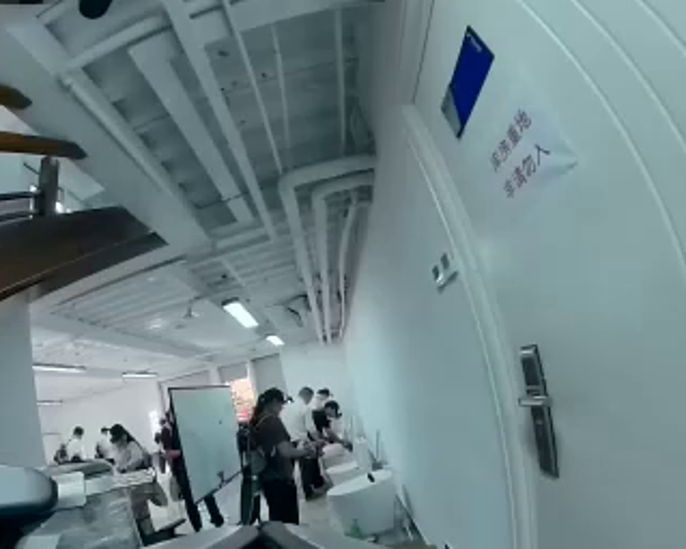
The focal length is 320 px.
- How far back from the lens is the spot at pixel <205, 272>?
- 2.76 m
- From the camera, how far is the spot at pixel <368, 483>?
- 2.48 m
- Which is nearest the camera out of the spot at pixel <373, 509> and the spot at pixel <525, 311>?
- the spot at pixel <525, 311>
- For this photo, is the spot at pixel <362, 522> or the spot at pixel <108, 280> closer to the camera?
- the spot at pixel <108, 280>
